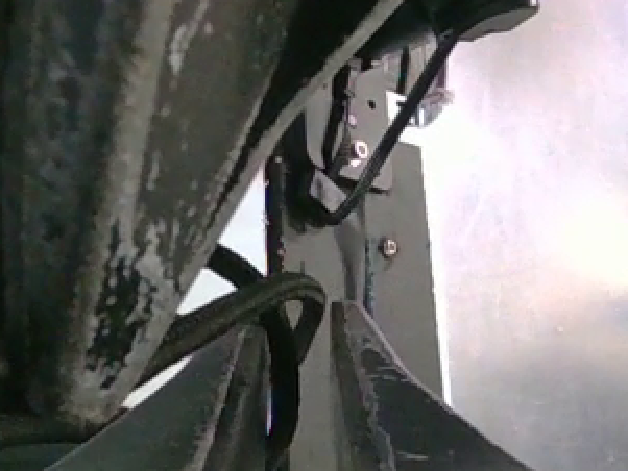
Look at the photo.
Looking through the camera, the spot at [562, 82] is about 720 mm away.
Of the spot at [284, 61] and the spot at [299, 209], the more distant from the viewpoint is the spot at [299, 209].
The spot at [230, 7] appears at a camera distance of 58 mm.
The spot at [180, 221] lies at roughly 65 mm from the camera.
